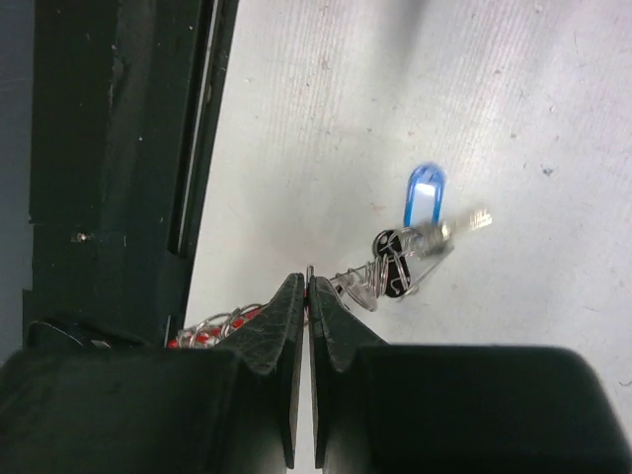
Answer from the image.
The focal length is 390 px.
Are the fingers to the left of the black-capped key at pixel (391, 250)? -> Yes
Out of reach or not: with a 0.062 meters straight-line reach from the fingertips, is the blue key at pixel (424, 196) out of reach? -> Yes
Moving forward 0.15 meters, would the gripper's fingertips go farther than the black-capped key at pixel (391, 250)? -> Yes
